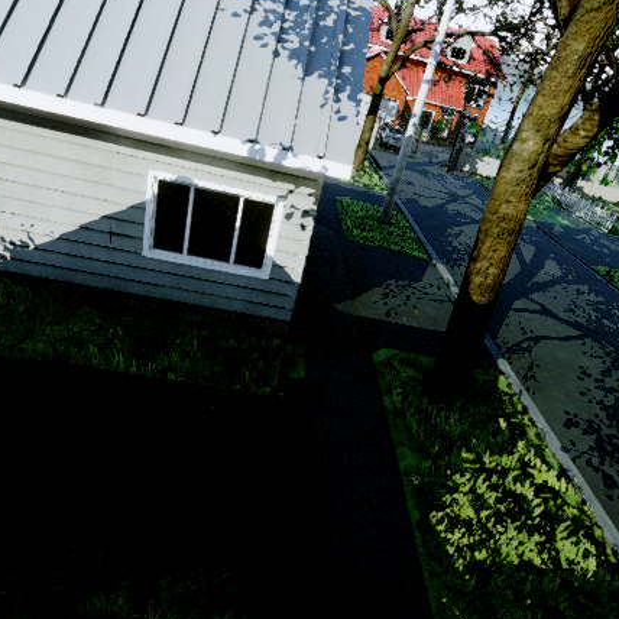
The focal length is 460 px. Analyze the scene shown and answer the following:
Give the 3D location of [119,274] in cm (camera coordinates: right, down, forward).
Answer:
(-302, -59, 753)

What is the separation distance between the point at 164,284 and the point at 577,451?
7.27 meters

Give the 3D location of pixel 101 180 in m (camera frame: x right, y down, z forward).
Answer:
(-3.00, -1.90, 6.76)

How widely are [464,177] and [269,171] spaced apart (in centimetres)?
2476

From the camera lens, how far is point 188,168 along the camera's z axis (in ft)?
22.0

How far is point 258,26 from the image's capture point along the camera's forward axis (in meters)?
6.61

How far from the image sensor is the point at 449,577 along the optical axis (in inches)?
200

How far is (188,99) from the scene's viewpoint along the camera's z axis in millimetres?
6016

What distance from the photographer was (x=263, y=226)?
722 centimetres

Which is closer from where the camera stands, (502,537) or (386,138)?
(502,537)

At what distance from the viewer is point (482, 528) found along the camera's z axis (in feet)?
18.8

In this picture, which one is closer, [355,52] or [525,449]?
[355,52]

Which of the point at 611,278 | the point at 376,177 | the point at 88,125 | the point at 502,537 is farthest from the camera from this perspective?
the point at 376,177

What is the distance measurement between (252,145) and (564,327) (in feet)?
31.4

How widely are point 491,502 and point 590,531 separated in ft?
4.98

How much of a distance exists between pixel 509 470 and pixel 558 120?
190 inches

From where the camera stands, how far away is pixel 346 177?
630 centimetres

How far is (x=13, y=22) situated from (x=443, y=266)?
11198mm

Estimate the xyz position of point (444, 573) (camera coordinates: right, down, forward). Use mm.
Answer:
(1450, 2780, 5046)

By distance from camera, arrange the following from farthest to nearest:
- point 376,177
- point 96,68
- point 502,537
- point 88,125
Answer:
point 376,177 → point 88,125 → point 96,68 → point 502,537

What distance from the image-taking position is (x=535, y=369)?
9.50 m

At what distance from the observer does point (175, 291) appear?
771 centimetres

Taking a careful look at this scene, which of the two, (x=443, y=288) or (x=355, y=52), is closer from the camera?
(x=355, y=52)
